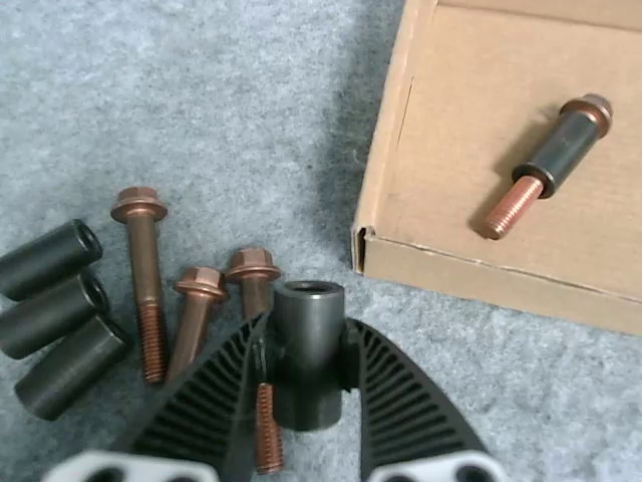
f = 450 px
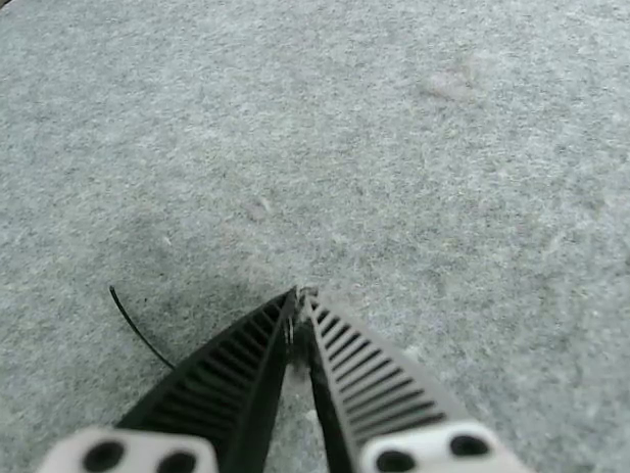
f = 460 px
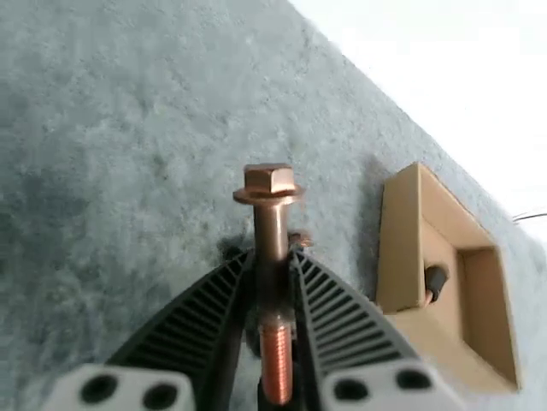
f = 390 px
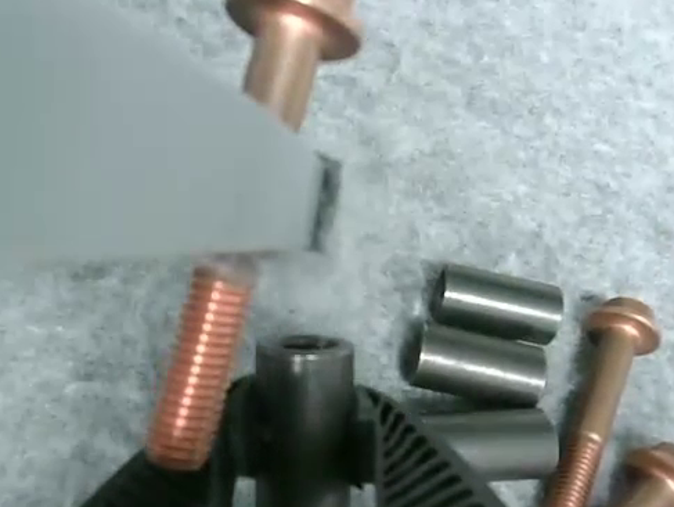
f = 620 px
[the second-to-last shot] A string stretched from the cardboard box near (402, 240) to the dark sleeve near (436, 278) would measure 6.3 centimeters.
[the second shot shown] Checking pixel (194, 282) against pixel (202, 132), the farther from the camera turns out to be pixel (202, 132).
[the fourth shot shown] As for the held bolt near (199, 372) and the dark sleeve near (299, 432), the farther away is the dark sleeve.
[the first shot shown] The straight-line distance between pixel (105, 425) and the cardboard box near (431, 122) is 17.3 centimeters.
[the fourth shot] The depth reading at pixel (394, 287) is 18.5 centimeters.
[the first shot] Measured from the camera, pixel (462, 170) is 19.0 centimeters away.
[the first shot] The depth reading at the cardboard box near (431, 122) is 20.0 centimeters.
